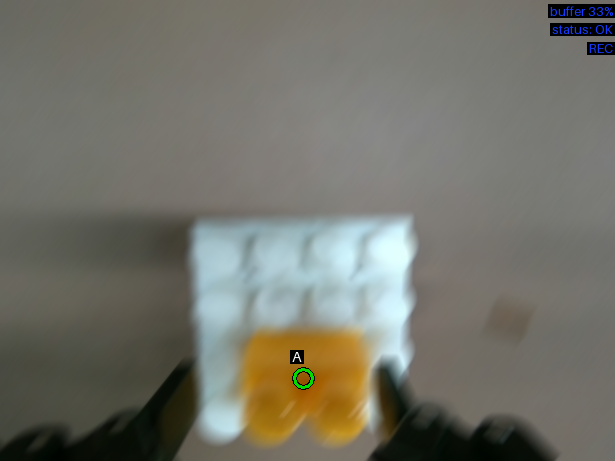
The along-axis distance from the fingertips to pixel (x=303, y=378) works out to 0.5 inches.
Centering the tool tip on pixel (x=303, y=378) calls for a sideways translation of 0.3 inches right.
